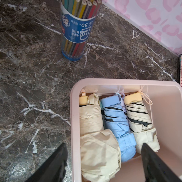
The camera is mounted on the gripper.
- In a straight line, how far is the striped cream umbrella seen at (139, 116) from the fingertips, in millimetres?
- ~213 mm
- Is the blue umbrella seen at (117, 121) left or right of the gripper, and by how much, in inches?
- 1.4 in to the right
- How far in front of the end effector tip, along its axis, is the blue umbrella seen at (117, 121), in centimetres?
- ~13.7 cm
